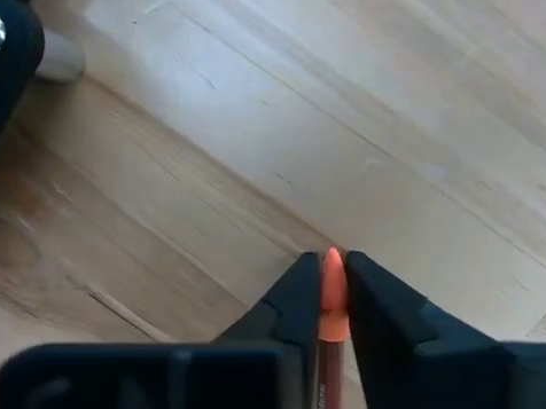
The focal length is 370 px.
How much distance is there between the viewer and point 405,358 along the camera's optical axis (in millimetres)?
62

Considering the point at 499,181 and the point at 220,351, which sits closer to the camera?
the point at 220,351

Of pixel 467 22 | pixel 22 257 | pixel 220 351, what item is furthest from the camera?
pixel 22 257

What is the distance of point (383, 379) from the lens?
0.07 metres

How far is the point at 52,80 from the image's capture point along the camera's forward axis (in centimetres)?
10.6

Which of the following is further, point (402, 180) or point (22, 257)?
point (22, 257)

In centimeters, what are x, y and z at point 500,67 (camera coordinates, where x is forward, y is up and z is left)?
(8.8, 3.4, -5.7)

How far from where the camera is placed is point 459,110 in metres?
0.09

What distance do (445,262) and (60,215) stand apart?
111 millimetres

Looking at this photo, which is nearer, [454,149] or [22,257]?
[454,149]

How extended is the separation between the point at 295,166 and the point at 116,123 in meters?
0.05

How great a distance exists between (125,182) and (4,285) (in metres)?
0.05

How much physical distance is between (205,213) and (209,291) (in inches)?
0.90

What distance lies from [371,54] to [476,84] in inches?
1.09

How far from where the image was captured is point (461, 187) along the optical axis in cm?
9.4

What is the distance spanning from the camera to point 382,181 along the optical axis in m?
0.10

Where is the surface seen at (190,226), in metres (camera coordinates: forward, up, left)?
(0.107, -0.006, 0.023)

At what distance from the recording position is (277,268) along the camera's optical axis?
0.10 metres

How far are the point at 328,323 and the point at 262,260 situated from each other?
0.03 m

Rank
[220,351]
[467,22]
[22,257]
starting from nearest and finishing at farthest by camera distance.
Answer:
[220,351] < [467,22] < [22,257]

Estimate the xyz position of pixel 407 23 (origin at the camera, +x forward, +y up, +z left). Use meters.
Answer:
(0.090, 0.045, -0.034)

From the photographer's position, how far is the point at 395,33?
0.298 ft

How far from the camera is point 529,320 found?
0.10m
